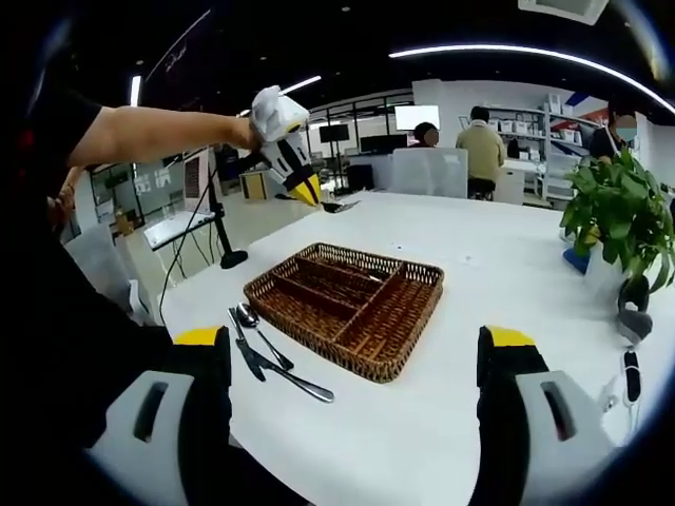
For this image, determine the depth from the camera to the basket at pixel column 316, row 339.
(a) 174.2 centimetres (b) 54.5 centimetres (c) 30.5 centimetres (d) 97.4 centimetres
c
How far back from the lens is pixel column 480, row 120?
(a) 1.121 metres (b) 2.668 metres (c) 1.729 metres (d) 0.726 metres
c
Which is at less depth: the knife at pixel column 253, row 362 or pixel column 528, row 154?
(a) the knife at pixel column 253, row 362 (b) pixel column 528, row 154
a
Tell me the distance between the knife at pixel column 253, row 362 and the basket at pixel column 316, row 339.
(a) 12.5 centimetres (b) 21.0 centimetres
a
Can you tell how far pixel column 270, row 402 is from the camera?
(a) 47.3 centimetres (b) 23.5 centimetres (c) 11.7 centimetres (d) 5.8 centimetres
b
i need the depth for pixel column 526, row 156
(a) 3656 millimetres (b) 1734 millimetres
a
